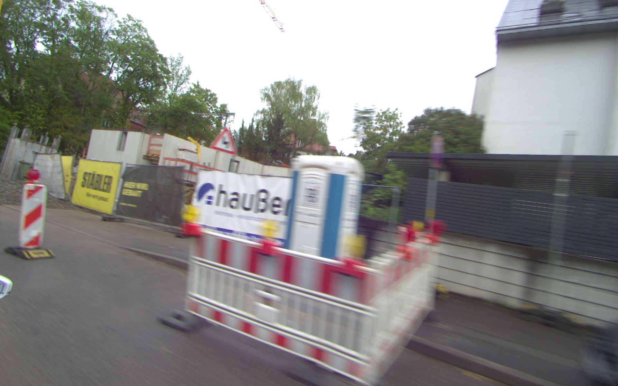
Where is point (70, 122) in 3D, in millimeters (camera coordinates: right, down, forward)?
(-20409, -6518, 27016)

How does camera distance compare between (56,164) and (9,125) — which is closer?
(56,164)

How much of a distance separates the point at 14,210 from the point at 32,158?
36.2 feet

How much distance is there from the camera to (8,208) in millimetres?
10315

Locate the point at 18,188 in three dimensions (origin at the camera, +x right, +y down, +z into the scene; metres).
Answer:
(-10.76, -0.45, 11.71)

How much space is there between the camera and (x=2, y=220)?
8331 millimetres

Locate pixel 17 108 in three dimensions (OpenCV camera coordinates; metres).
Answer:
(-25.50, -7.79, 27.61)

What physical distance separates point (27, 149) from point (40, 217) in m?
12.4

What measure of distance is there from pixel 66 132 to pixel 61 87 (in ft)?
11.9

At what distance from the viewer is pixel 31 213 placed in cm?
980

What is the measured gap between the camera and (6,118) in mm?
24117

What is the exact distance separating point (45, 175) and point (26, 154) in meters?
6.70

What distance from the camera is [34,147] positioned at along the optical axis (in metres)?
18.4

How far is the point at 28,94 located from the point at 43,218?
2352 cm

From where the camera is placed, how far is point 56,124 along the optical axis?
87.2ft

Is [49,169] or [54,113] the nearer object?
[49,169]

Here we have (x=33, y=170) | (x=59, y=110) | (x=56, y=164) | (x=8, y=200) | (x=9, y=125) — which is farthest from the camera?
(x=59, y=110)

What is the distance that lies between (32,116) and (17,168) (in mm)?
11089

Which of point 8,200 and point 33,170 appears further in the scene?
point 33,170

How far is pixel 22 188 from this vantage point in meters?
11.8

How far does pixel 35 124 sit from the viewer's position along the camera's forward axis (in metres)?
26.2

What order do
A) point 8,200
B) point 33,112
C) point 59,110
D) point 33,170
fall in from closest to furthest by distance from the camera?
point 8,200 < point 33,170 < point 33,112 < point 59,110

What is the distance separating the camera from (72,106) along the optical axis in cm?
2903
